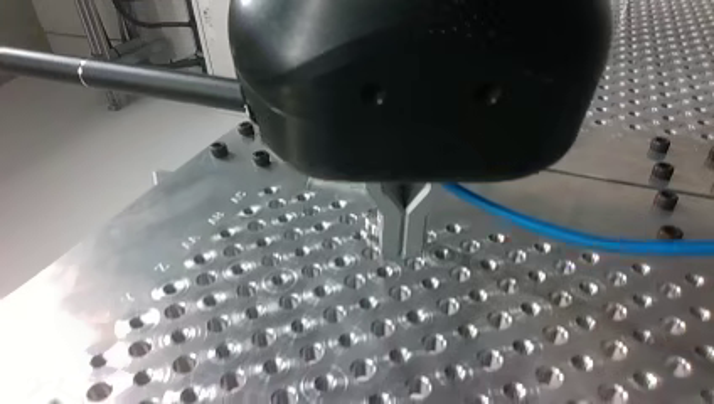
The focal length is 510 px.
- distance camera the spot at (x=448, y=255)
Answer in centimetres. Answer in JSON.
- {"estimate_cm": 22.7}
- If you measured straight from the spot at (x=268, y=182) to the spot at (x=383, y=278) with a ruler, what would you get in centimetres? Answer in JSON.
- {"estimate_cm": 9.9}
- In the actual world, the spot at (x=24, y=177) is how far from the spot at (x=403, y=297) in centimetres? Answer in JSON.
- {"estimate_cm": 181.1}
- The spot at (x=448, y=255) from the spot at (x=468, y=261), distance in centimetres? Answer in JSON.
- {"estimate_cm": 0.9}
